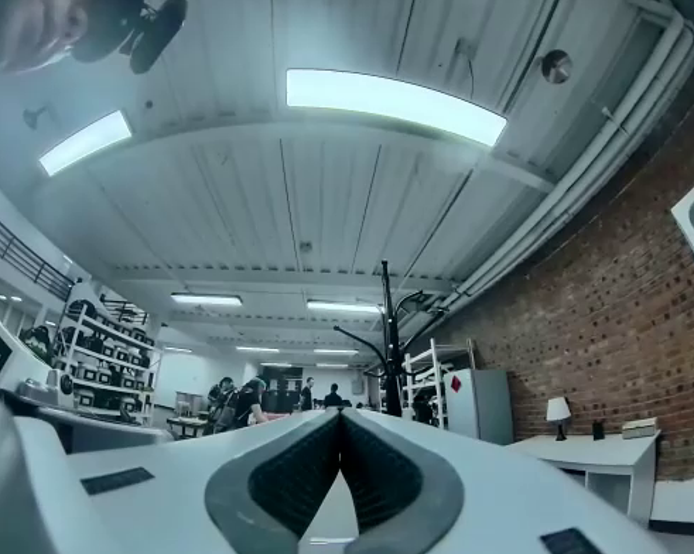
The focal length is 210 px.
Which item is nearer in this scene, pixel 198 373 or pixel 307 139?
pixel 307 139

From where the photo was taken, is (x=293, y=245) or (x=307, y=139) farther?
(x=293, y=245)

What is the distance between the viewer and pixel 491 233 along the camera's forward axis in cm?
221.5

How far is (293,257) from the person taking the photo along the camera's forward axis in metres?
2.69

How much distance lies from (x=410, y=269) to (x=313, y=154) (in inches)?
75.49

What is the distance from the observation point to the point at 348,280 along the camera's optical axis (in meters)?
2.95

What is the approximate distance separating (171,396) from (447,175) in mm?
5923

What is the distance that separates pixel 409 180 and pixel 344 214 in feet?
2.26

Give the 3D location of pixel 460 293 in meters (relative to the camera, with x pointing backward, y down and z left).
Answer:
(-2.587, 0.186, -1.466)

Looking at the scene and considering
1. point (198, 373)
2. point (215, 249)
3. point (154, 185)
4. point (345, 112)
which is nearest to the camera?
point (345, 112)

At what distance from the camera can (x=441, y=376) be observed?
2.51 meters

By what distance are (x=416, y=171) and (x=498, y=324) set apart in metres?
2.02

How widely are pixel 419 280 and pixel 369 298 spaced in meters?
0.92

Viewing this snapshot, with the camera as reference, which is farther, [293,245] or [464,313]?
[464,313]

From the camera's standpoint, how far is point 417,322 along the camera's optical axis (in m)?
3.80

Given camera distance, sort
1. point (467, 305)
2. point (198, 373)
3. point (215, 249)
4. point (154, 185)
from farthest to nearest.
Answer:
point (198, 373) > point (467, 305) > point (215, 249) > point (154, 185)

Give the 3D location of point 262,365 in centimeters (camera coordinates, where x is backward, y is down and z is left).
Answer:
(-425.1, 192.8, 188.4)

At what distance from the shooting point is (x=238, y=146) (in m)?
1.44

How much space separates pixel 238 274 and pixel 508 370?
3679mm

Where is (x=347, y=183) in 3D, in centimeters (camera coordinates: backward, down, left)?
(-179.2, -81.3, -0.2)

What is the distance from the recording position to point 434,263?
9.028 feet

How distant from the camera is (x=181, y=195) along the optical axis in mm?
1751

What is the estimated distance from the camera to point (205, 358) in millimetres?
3869
